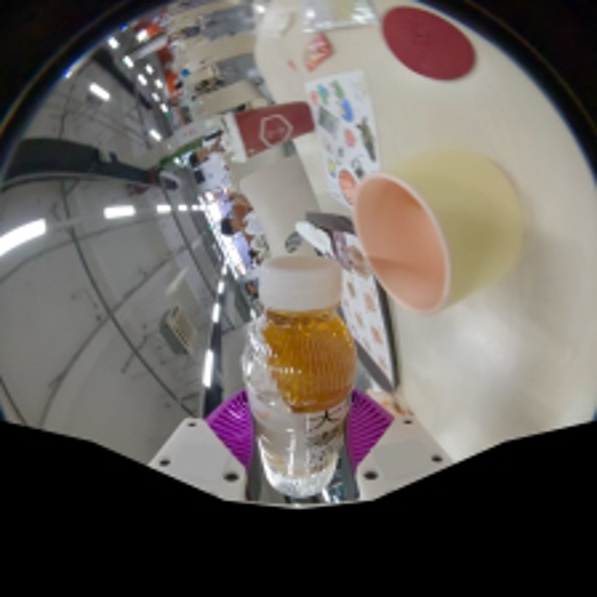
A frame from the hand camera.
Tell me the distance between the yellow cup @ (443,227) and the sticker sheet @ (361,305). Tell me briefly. Somewhere around 40.3 centimetres.
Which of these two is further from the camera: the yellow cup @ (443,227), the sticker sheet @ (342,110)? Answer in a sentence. The sticker sheet is farther.
